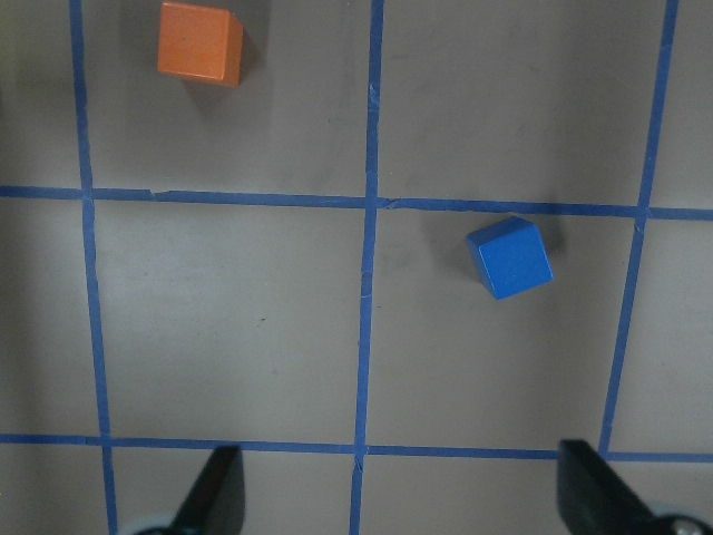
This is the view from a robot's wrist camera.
Operator: If the hand keeps moving straight where it points, how far until the fingertips are level with the orange block at (202, 38)?
Robot: About 236mm.
Operator: If the hand keeps moving straight where it points, how far until the fingertips are level with the blue block at (508, 251)?
Robot: About 255mm.
Operator: wrist view, how much up or down to line the jaws with the orange block at (202, 38)?
Robot: 198mm up.
Operator: In the hand cam, gripper up or down to aim squarely at the blue block at (508, 251)?
Robot: Up.
